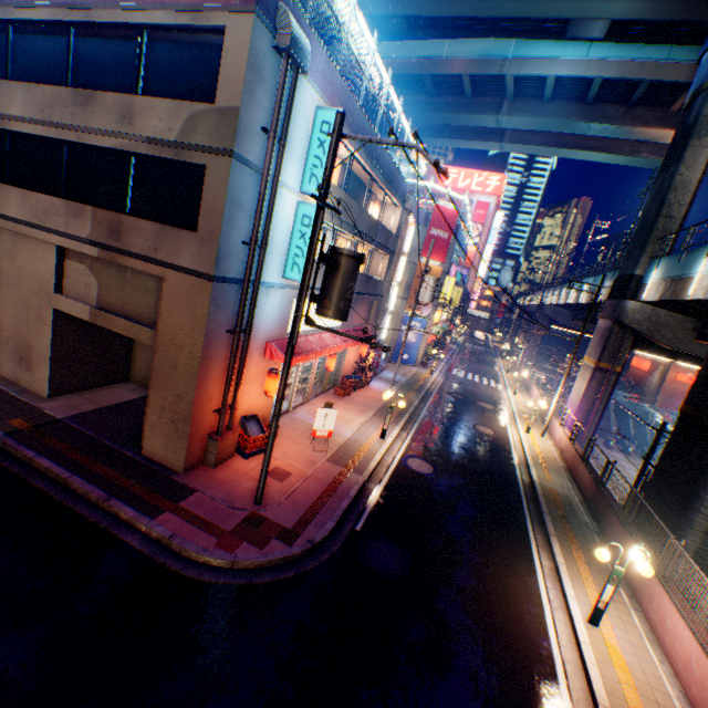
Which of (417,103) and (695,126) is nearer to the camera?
(695,126)

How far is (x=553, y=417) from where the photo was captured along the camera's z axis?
73.7 feet

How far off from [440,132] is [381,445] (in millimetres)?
37856

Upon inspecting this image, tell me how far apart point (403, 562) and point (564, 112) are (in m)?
36.6

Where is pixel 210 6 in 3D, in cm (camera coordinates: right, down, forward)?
(-331, -805, 819)

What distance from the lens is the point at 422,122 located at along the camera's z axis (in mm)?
36156

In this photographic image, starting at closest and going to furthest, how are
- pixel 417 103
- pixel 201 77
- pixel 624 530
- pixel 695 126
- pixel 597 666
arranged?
pixel 597 666
pixel 201 77
pixel 624 530
pixel 695 126
pixel 417 103

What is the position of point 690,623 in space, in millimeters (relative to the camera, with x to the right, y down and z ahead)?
(7393, 5912, 7770)

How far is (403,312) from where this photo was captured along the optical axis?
30500 millimetres

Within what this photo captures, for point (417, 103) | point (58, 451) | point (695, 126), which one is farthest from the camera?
point (417, 103)

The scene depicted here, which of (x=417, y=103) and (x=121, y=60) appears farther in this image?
(x=417, y=103)

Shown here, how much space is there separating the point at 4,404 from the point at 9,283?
4262 mm

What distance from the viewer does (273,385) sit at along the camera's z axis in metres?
12.3

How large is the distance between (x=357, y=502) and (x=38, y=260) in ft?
43.3

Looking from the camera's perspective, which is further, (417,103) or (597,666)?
(417,103)

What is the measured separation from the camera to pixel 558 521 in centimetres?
1281

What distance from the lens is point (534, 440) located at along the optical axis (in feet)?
67.9

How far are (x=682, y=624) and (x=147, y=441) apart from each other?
14332 mm

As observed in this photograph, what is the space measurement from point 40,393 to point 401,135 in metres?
42.3

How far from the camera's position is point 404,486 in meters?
13.0

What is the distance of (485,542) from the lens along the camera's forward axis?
1100 centimetres

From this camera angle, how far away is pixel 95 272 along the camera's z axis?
37.0 ft

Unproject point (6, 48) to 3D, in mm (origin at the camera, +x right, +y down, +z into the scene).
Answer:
(-11341, -9970, 11539)
